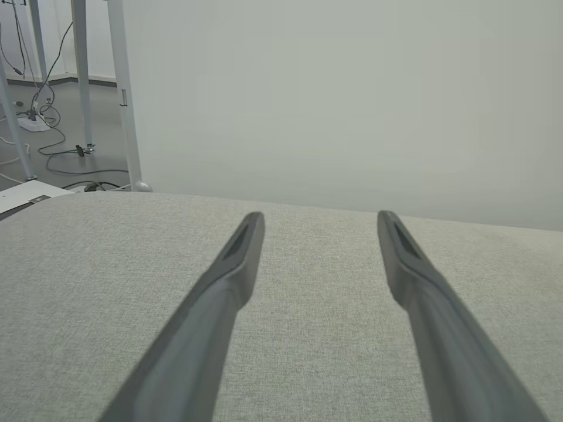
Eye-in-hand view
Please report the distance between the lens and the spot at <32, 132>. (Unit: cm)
164.0 centimeters

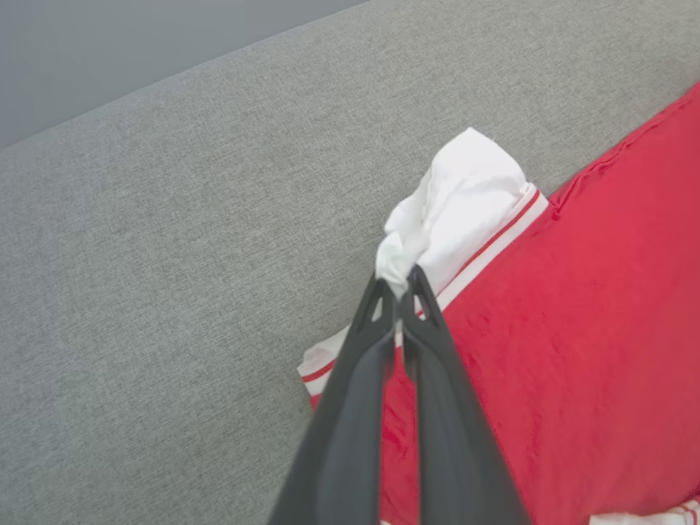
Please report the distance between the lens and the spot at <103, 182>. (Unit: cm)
23.2 centimeters

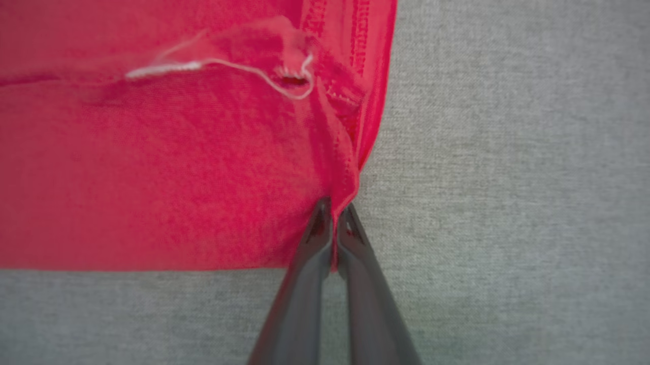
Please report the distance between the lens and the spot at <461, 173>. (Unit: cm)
9.7 centimeters

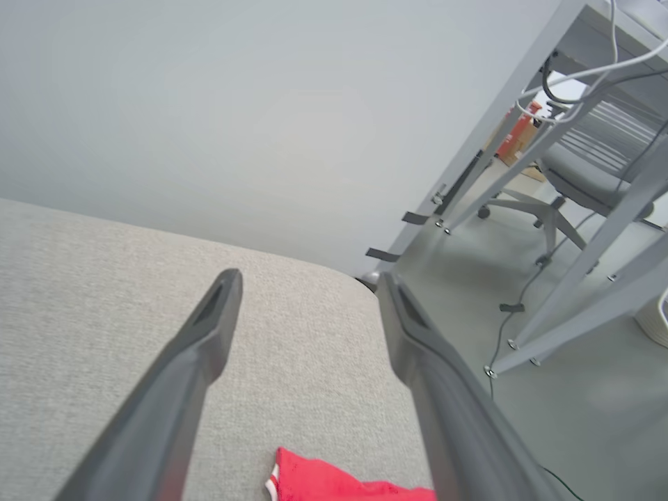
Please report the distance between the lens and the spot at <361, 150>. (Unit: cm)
51.6 centimeters

